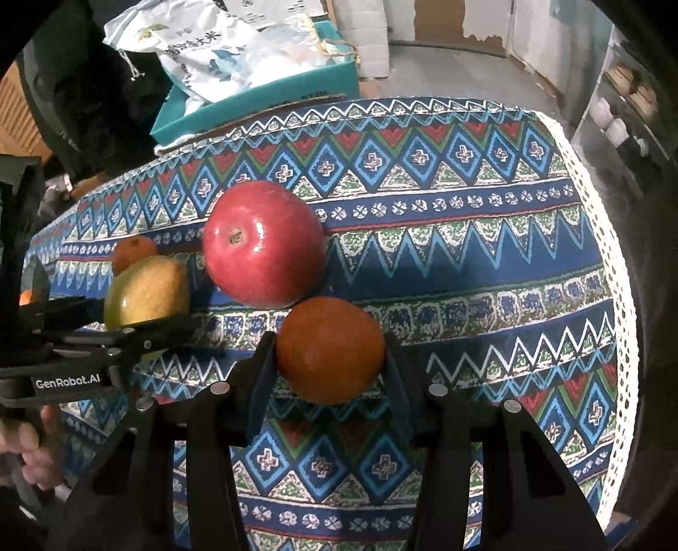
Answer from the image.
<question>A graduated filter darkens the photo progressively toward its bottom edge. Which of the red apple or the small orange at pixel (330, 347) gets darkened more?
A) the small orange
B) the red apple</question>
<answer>A) the small orange</answer>
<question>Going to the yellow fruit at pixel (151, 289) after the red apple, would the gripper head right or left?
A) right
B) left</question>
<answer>B) left</answer>
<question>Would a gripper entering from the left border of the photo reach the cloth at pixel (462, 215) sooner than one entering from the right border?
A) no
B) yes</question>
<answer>A) no</answer>
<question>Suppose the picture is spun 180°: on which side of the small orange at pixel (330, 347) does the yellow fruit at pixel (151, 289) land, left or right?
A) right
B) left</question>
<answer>A) right</answer>
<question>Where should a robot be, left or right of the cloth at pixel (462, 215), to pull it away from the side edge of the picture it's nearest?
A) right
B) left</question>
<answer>B) left</answer>
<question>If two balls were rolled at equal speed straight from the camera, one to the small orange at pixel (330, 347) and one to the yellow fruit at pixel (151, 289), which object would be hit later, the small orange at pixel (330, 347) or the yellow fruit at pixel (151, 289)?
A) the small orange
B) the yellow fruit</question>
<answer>B) the yellow fruit</answer>
